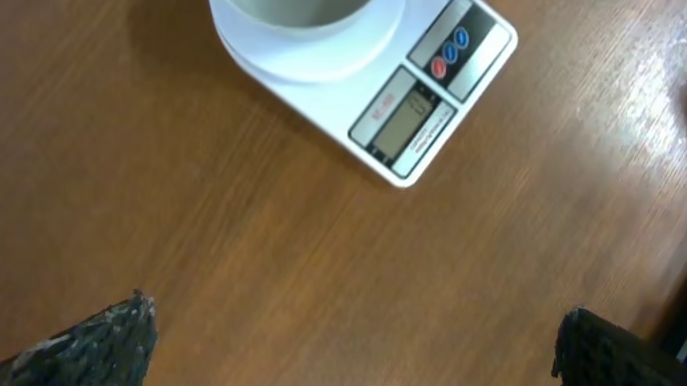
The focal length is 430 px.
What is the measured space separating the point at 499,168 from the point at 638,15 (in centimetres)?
17.4

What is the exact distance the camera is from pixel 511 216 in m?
0.331

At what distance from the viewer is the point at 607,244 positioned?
12.90 inches

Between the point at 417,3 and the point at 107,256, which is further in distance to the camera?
the point at 107,256

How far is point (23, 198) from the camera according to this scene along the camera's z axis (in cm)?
34.2

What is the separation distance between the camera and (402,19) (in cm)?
31.5

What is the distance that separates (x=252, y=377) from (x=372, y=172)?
0.584ft

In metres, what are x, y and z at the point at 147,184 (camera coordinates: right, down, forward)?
(-0.151, -0.007, 0.340)

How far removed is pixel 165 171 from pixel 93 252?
0.268 ft

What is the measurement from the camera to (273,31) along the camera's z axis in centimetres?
25.9

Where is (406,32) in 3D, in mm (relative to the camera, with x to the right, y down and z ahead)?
(47, -120, 316)

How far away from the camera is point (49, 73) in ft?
1.137

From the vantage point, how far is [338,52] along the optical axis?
0.302 meters

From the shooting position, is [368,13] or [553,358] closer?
[368,13]

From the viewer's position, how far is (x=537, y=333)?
326mm

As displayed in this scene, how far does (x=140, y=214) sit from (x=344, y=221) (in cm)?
15.6

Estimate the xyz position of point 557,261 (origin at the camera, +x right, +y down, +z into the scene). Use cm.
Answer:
(16.5, 5.3, 32.8)

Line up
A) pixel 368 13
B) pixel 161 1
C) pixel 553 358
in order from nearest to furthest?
pixel 368 13 → pixel 553 358 → pixel 161 1

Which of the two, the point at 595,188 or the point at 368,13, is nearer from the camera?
the point at 368,13

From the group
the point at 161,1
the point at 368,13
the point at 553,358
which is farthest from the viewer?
the point at 161,1

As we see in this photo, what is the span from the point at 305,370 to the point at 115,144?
0.746ft

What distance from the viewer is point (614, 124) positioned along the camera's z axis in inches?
13.05

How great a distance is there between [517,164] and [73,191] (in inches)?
13.58
